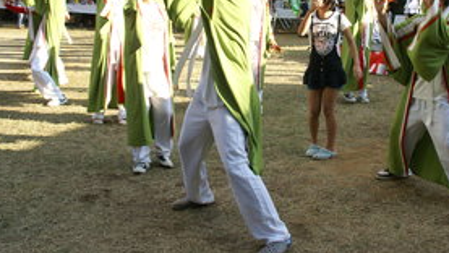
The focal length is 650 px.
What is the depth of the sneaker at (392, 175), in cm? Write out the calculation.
Opposite edges: (376, 177), (407, 177)
True size parallel to the image plane ≈ 23.4 cm
Size in pixels = 407 - 376 = 31 px
Distance from the camera = focal length * true size / size in pixels = 650 * 23.4 / 31 = 490.6 cm
